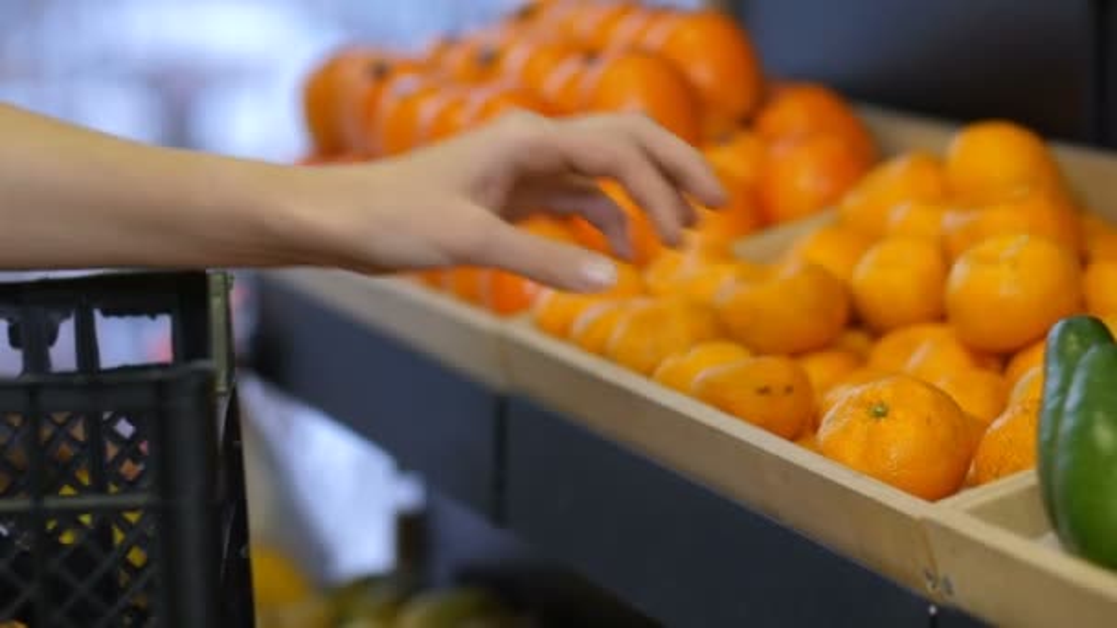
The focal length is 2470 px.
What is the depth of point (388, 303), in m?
1.53
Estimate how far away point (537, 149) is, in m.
1.08
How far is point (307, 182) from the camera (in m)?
0.96
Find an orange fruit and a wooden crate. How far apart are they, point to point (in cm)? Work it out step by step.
Orange fruit: pixel (901, 436), depth ~ 110.7 cm
Wooden crate: pixel (726, 454), depth ~ 115.6 cm
Difference across the image ~ 7.6 cm
Depth difference = 115.6 - 110.7 = 4.9 cm
Straight-line distance = sqrt(difference across the image**2 + depth difference**2) = sqrt(7.6**2 + 4.9**2) = 9.0 cm
